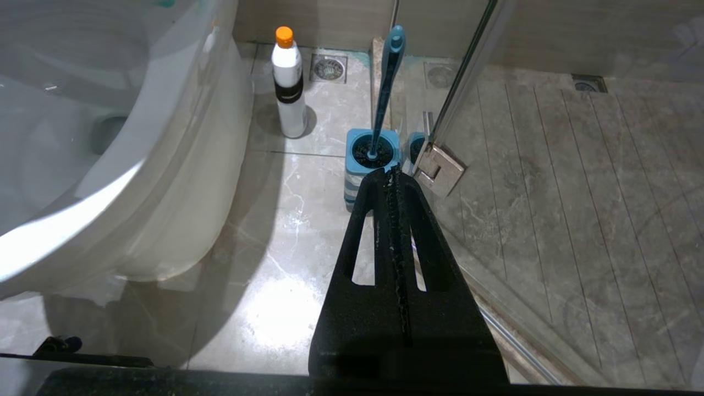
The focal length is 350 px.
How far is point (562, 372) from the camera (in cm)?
64.0
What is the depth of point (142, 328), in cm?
65.2
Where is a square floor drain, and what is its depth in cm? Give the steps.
Location: (328, 65)
Opposite edges: (310, 67), (346, 70)
Span in the image = √((346 − 310)² + (70 − 67)²) = 36 px
True span ≈ 9.4 cm
Distance from the camera = focal length × true span / span in the image = 350 × 9.4 / 36 = 91.4 cm
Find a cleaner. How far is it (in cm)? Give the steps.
Location: (287, 61)
Opposite edges: (274, 83), (302, 80)
Span in the image = √((302 − 274)² + (83 − 80)²) = 28 px
True span ≈ 5.6 cm
Distance from the camera = focal length × true span / span in the image = 350 × 5.6 / 28 = 70.0 cm
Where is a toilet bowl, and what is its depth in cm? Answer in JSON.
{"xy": [125, 86], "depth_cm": 54.7}
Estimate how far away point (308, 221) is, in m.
0.755
